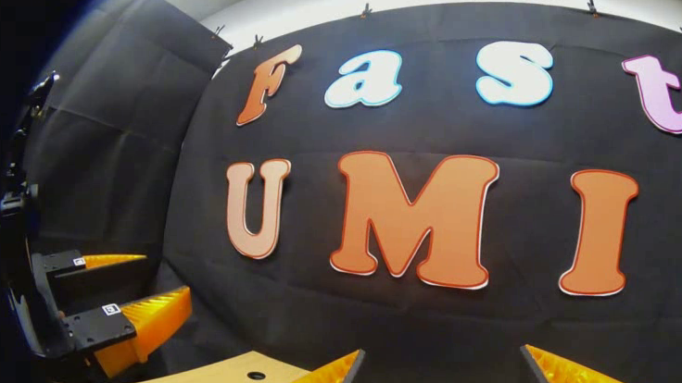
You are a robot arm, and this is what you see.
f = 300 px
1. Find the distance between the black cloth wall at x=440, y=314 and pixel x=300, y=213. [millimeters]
423 mm
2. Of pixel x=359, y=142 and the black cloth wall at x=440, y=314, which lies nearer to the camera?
The black cloth wall at x=440, y=314
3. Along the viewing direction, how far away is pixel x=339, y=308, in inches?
26.5 in
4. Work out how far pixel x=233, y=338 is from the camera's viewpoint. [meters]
0.880 m
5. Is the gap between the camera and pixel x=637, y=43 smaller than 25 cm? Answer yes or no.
No
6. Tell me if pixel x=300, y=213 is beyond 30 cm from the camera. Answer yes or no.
Yes
